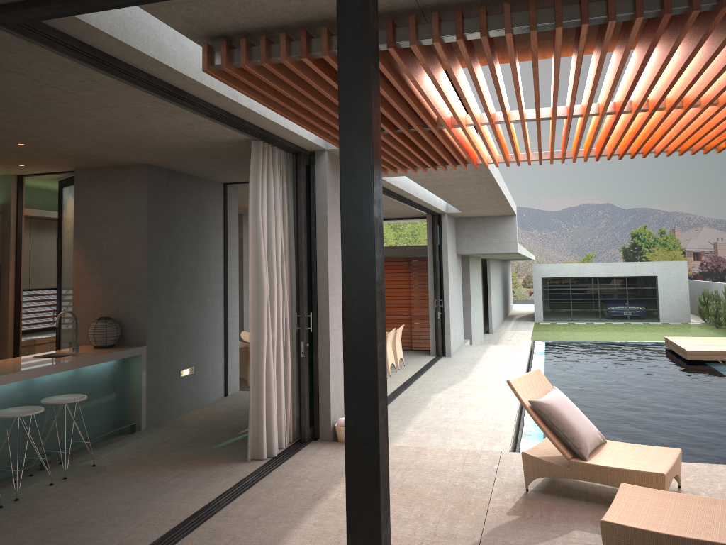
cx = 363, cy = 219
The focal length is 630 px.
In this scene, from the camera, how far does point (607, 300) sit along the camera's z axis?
29.4m

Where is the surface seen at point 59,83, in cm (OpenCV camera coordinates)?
(-198, -89, 409)

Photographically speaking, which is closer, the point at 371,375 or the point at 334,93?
the point at 371,375

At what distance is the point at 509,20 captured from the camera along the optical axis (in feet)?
9.41

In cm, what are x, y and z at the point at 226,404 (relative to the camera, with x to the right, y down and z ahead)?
(-177, 238, 811)

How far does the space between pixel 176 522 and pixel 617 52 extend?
409 centimetres

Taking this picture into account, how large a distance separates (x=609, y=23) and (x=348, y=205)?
4.97 feet

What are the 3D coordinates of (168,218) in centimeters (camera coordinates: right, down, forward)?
(-232, -2, 748)

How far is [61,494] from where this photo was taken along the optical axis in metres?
4.88

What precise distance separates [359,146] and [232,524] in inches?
128

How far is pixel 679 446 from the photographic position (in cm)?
695

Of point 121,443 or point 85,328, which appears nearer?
point 121,443

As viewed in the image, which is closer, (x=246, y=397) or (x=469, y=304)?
(x=246, y=397)

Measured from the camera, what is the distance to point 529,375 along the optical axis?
5.26 m

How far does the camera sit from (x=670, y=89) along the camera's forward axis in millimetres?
3837

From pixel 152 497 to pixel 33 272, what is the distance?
15.6 feet

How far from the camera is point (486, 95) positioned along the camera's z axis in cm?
409

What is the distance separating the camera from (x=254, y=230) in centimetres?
586

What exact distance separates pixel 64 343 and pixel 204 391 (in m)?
1.84

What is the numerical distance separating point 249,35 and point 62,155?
407cm

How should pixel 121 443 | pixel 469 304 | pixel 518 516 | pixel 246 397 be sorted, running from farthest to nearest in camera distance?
pixel 469 304, pixel 246 397, pixel 121 443, pixel 518 516

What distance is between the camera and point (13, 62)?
3668 millimetres

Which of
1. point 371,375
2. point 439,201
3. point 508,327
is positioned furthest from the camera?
point 508,327
